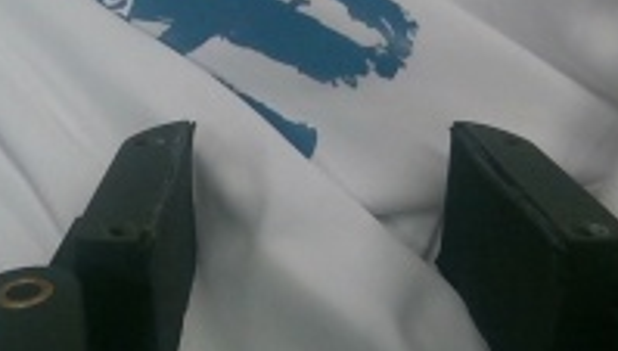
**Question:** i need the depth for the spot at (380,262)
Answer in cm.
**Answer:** Around 9.7 cm.

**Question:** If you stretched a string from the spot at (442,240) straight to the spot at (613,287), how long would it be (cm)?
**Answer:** Around 3.1 cm.

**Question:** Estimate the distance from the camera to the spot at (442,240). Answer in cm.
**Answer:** Around 9.9 cm.

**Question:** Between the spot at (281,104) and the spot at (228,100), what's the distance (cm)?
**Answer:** Around 1.0 cm.

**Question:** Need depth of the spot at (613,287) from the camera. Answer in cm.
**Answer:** Around 7.0 cm.

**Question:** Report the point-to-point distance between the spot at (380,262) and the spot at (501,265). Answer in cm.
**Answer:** Around 1.9 cm.

